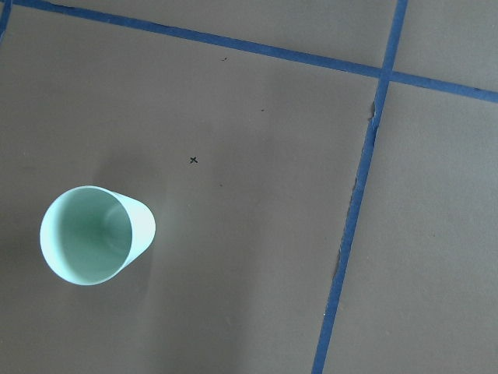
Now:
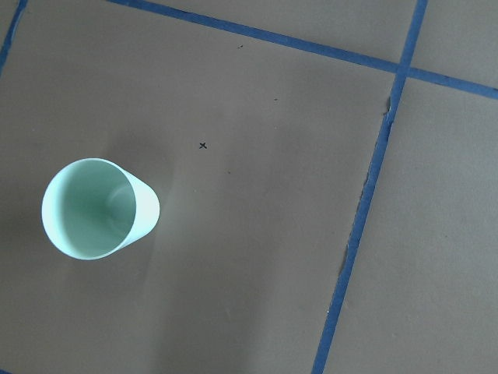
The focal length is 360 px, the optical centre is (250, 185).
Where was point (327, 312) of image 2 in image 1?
[324, 314]
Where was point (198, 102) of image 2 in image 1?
[186, 117]
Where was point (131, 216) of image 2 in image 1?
[129, 235]
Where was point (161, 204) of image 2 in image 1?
[156, 220]
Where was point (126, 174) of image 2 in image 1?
[119, 197]
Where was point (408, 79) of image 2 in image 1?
[391, 83]
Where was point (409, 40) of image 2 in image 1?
[390, 44]
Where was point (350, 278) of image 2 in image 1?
[344, 281]
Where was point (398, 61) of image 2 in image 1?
[380, 65]
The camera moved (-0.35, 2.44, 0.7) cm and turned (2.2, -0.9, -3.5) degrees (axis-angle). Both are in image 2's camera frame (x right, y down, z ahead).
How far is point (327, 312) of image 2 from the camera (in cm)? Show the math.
Same point in image 1: (324, 314)
Lens distortion: small
With the camera's turn undone = (324, 314) rotated by (-2.2, 0.9, 3.5) degrees = (322, 335)
Shift in y = 335 - 312 = 23 px
Pixels from centre = 335 - 185 = 150 px
Depth = (focal length × move down - pixels from centre × move ahead) / shift = (360 × 2.44 - 150 × 0.7) / 23 = (878.4 - 105) / 23 = 773.4 / 23 = 33.6 cm
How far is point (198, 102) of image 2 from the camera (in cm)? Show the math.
Same point in image 1: (186, 117)
Lens distortion: small
With the camera's turn undone = (186, 117) rotated by (-2.2, 0.9, 3.5) degrees = (196, 128)
Shift in y = 128 - 102 = 26 px
Pixels from centre = 128 - 185 = -57 px
Depth = (focal length × move down - pixels from centre × move ahead) / shift = (360 × 2.44 - (-57) × 0.7) / 26 = (878.4 - (-39.9)) / 26 = 918.3 / 26 = 35.3 cm
